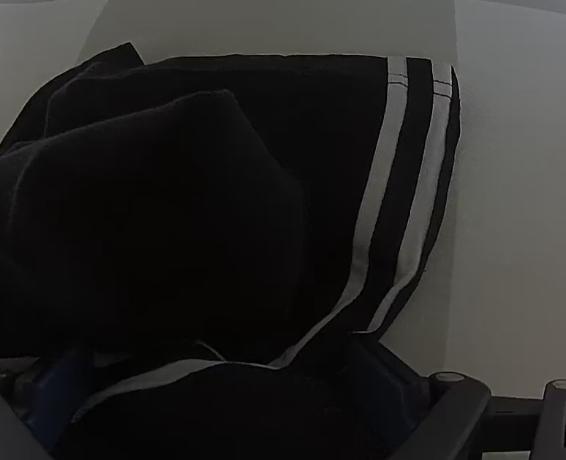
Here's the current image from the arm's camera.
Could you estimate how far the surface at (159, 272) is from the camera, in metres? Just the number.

0.130

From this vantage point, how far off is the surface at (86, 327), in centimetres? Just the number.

12.4

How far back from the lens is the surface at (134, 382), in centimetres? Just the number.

13.0

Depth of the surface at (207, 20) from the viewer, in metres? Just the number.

0.239

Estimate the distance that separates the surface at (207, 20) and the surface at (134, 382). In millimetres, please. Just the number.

174

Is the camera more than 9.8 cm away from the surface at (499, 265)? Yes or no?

Yes

